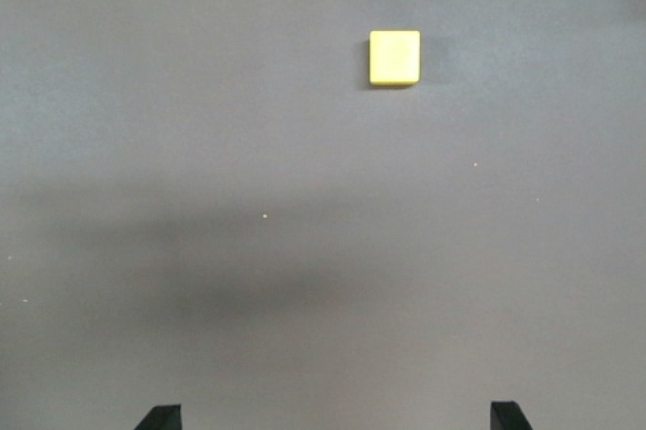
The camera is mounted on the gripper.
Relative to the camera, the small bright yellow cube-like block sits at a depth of 52.1 centimeters.
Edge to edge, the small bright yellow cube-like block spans 4.9 centimeters.
